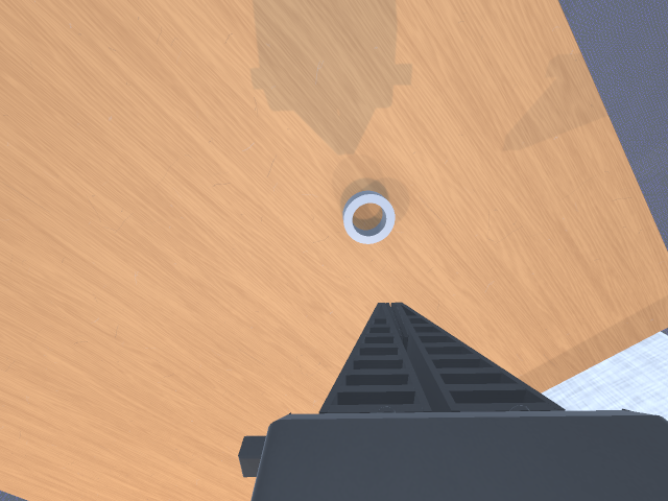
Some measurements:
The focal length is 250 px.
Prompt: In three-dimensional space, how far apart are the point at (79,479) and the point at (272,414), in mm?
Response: approx. 368 millimeters

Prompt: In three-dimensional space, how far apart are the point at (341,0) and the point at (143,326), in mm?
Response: approx. 379 millimeters

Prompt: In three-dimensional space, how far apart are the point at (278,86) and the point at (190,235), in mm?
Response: approx. 165 millimeters

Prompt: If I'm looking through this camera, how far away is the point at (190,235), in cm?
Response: approx. 25.8 centimeters

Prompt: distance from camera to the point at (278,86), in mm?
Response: approx. 209 millimeters

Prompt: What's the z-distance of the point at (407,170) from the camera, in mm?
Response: approx. 236 millimeters

